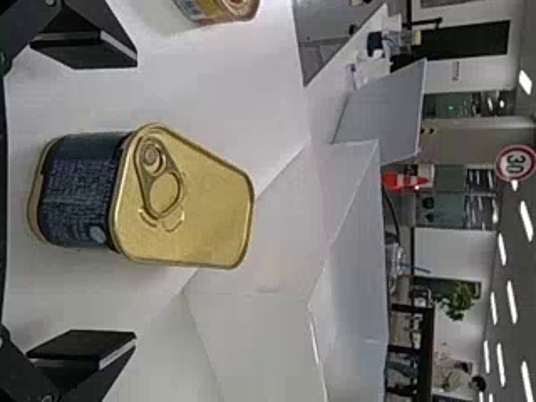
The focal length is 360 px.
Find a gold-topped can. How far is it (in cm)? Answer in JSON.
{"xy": [111, 186], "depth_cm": 14.1}
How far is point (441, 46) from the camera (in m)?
9.821
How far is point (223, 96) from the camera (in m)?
0.288
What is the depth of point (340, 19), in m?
3.940
